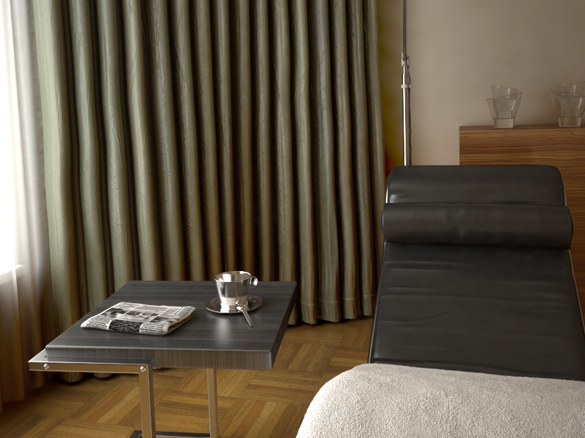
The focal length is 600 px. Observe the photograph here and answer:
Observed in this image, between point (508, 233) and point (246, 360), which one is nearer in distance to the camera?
point (246, 360)

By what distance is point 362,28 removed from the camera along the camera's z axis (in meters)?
2.72

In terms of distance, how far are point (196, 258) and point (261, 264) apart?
0.38 m

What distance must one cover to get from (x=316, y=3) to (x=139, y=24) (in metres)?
0.84

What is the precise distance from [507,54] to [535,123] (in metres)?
0.36

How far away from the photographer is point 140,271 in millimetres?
2392

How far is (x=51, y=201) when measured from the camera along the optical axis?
7.32 ft

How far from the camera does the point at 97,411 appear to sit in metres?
2.16

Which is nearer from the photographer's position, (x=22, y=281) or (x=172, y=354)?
(x=172, y=354)

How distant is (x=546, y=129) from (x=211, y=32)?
4.73 feet

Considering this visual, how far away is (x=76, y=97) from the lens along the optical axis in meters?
2.19

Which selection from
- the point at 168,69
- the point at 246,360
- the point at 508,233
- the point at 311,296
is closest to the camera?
the point at 246,360

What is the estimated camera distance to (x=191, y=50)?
7.93 ft

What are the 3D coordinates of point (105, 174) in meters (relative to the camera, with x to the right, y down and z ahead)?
(-0.72, -0.17, 2.32)

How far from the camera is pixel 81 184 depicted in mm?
2259

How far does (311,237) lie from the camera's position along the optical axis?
9.10 feet

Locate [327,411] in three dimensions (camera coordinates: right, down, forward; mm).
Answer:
(61, 334, 1094)

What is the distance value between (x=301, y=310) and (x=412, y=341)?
1192mm

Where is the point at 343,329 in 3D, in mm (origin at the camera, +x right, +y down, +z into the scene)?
(232, 500, 2828)

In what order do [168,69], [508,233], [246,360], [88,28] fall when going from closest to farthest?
[246,360] → [508,233] → [88,28] → [168,69]

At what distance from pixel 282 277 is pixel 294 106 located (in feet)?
2.59

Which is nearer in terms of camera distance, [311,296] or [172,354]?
[172,354]

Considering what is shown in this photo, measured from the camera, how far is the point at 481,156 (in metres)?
2.55
